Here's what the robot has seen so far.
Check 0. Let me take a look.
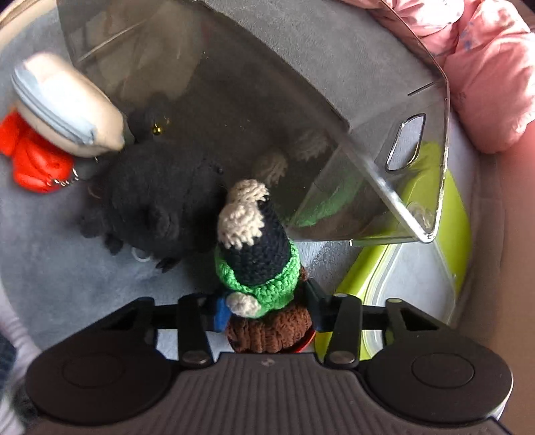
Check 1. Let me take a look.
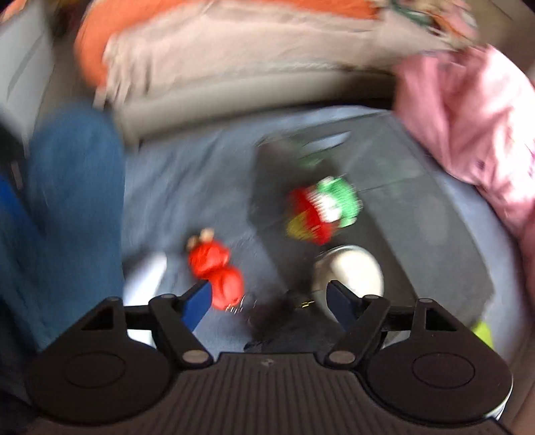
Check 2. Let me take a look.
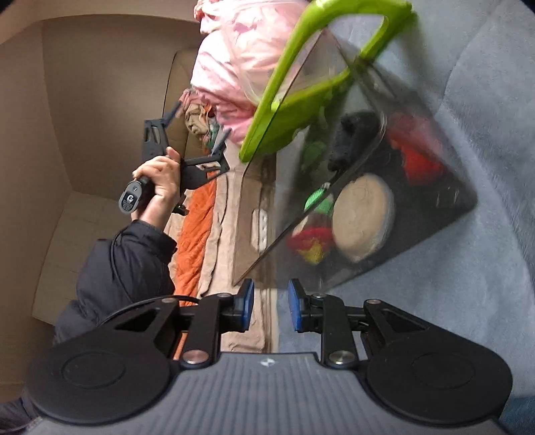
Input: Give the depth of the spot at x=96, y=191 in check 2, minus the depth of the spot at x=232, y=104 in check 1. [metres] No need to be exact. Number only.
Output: 2.09
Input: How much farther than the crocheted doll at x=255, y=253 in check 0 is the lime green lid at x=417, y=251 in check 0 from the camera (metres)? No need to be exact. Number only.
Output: 0.14
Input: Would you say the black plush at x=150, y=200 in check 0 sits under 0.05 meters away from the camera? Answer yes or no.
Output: no
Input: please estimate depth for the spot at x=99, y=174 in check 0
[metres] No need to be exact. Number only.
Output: 0.14
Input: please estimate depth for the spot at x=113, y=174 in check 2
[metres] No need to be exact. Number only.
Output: 2.59
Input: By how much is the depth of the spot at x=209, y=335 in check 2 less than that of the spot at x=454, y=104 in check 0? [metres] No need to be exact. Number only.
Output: 0.40
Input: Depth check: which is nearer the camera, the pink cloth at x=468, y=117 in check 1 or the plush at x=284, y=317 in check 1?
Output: plush
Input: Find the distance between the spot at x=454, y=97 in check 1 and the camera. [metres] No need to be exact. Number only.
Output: 0.41
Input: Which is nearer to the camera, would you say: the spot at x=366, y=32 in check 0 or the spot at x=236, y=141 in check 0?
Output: spot at x=236, y=141 in check 0
